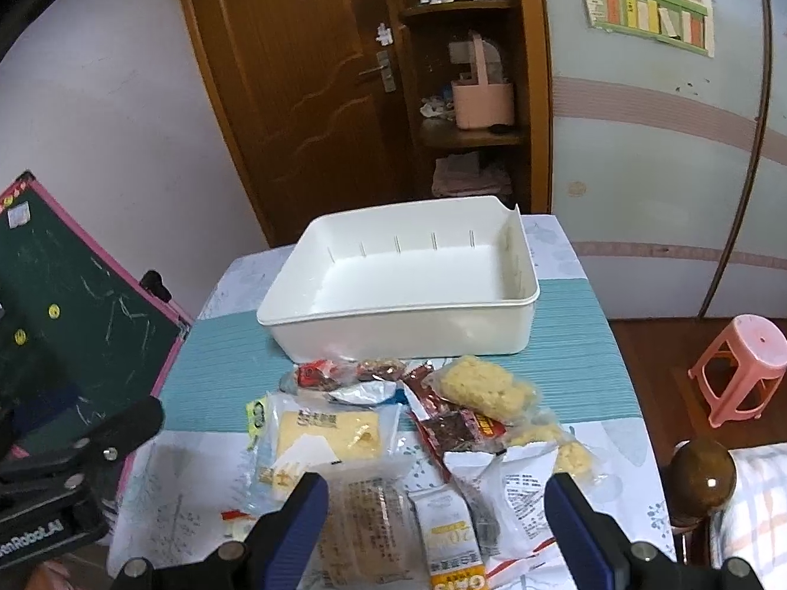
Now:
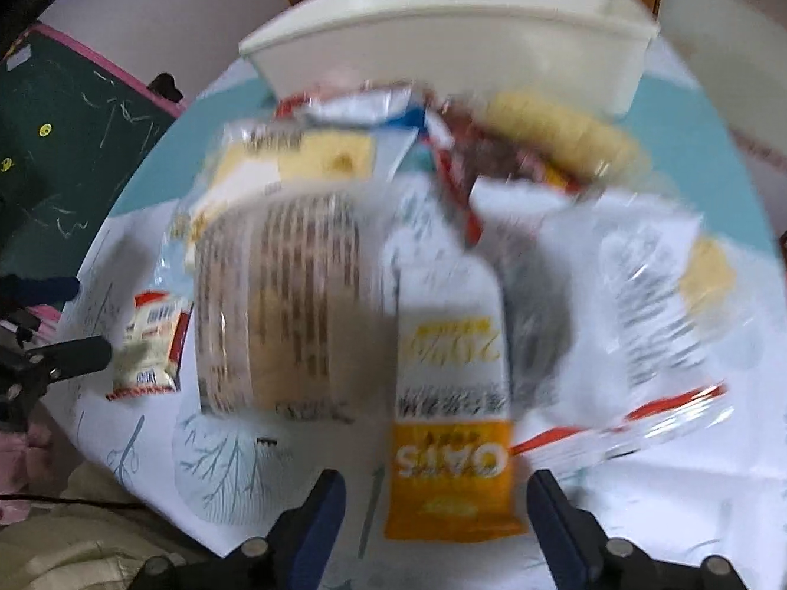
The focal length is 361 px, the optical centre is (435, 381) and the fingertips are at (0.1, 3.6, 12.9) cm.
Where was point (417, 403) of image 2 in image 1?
[439, 564]
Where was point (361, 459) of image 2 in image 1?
out of view
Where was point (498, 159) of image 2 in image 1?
[453, 420]
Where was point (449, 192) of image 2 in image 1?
[429, 449]
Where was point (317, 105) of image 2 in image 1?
[337, 390]
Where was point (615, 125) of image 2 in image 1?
[520, 360]
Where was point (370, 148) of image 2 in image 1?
[378, 420]
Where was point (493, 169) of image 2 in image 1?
[452, 430]
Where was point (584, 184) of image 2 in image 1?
[501, 428]
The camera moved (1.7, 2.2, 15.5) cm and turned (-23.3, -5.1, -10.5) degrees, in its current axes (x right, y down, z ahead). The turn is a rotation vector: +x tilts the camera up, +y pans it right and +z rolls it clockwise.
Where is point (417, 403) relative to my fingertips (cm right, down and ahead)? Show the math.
In image 1: (439, 564)
Lens distortion: too large to triangulate
Depth by eye: about 11.7 cm
Right of the camera = (x - centre x) * depth / focal length = (417 - 435) * 11.7 / 361 = -0.6 cm
Down from the camera = (y - centre y) * depth / focal length = (403 - 381) * 11.7 / 361 = 0.7 cm
From the fingertips = (right, down, depth) - fingertips = (-0.6, 0.7, 11.7) - (0.1, 3.6, 12.9) = (-0.7, -2.9, -1.2) cm
Between the fingers? no
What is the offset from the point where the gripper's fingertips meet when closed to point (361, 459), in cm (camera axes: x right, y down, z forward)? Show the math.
In image 1: out of view, so can't triangulate
Depth by eye: about 14.0 cm
Right of the camera: about -3.0 cm
Down from the camera: about 3.1 cm
From the fingertips = (right, down, depth) - fingertips = (-3.0, 3.1, 14.0) - (0.1, 3.6, 12.9) = (-3.1, -0.5, 1.1) cm
Between the fingers? maybe
